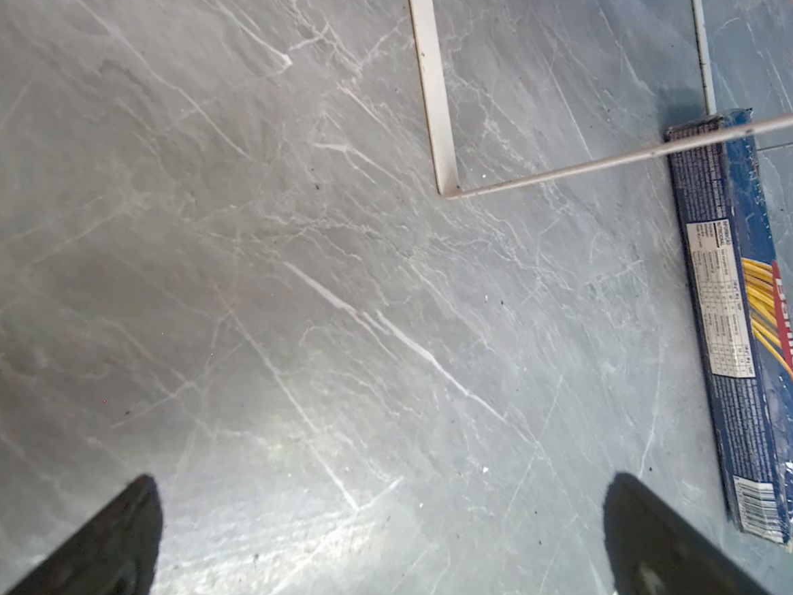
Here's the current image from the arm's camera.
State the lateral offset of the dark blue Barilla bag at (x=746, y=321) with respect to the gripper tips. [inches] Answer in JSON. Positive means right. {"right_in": 9.2}
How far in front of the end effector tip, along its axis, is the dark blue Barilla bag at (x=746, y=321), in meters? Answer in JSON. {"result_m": 0.181}
